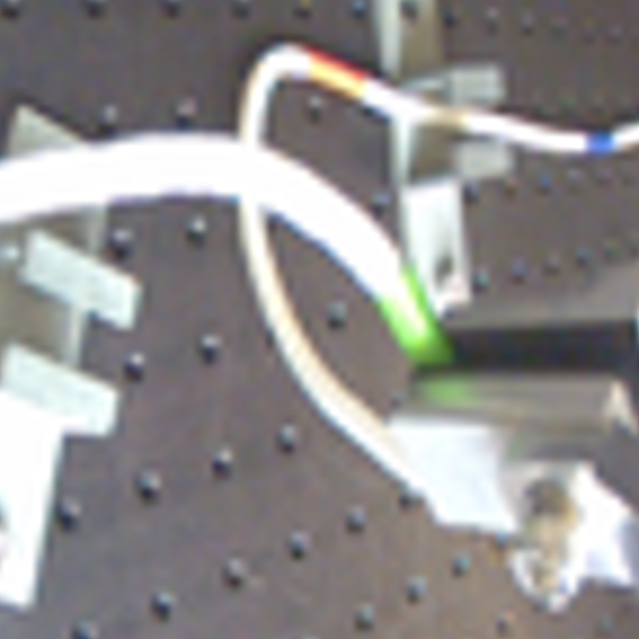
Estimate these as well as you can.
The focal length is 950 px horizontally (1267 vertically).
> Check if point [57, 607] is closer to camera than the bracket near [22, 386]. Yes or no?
No
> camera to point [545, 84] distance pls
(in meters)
I'd say 0.382 m.
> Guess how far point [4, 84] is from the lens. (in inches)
8.7 in from the camera.
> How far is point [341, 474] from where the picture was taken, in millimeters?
About 294 mm from the camera.
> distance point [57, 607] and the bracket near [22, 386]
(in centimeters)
Estimated: 5.5 cm.
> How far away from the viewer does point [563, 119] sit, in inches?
Estimated at 15.4 in.
